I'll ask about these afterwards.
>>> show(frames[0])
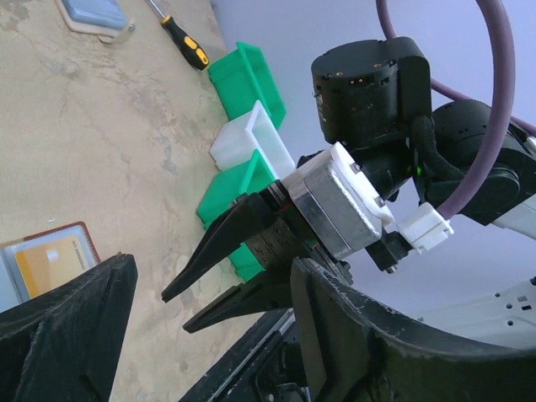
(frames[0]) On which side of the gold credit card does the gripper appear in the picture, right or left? Right.
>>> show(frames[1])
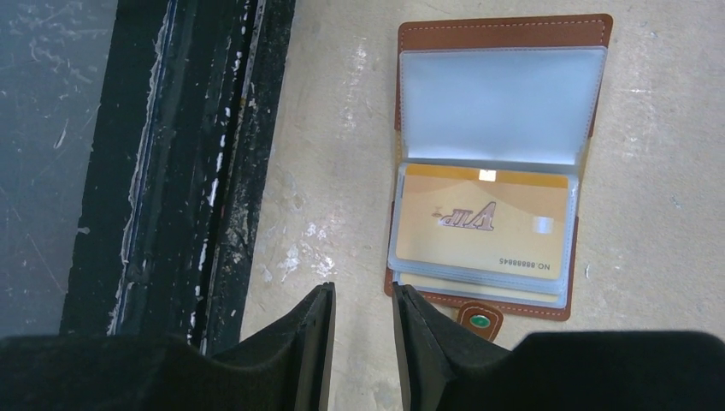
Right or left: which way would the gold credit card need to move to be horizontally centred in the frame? Left.
